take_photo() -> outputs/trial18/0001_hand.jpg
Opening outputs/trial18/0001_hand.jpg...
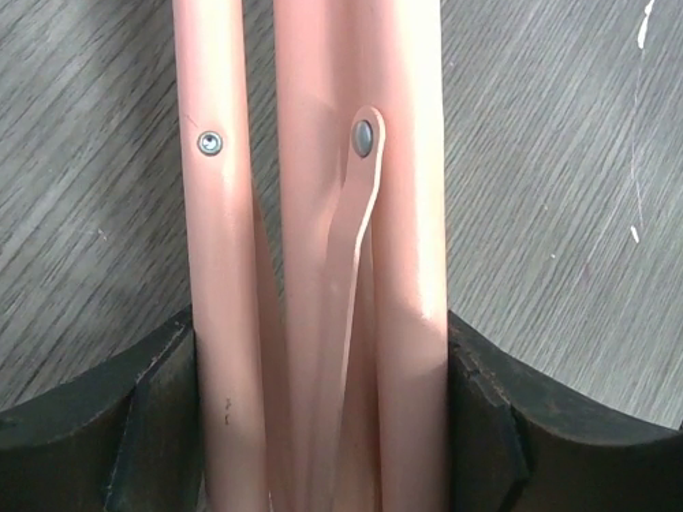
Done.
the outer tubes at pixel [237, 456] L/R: left
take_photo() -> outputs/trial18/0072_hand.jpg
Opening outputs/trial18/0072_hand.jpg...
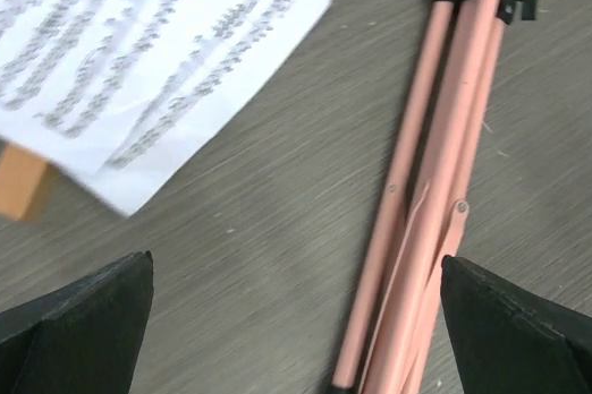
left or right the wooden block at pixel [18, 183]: left
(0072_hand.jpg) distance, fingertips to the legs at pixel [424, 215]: 16.8 cm
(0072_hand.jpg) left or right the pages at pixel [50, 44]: left
